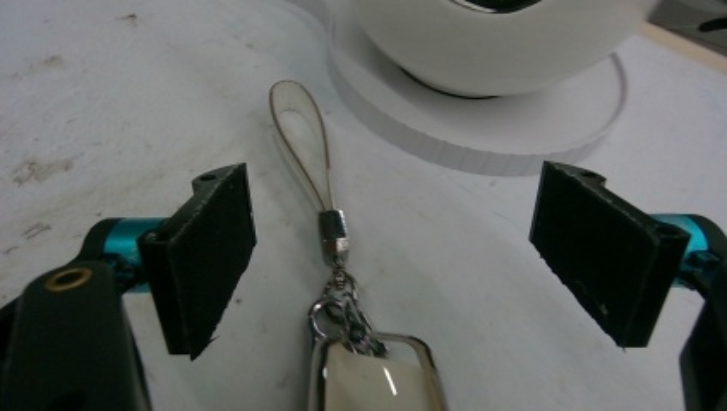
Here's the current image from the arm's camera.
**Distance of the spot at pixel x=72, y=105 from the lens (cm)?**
About 17.6 centimeters.

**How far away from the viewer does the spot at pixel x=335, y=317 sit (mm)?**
That's 122 millimeters.

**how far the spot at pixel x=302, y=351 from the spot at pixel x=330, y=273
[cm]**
About 2.9 centimeters apart.

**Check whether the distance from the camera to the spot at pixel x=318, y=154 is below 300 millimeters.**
yes

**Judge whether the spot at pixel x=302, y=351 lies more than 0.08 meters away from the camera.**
yes

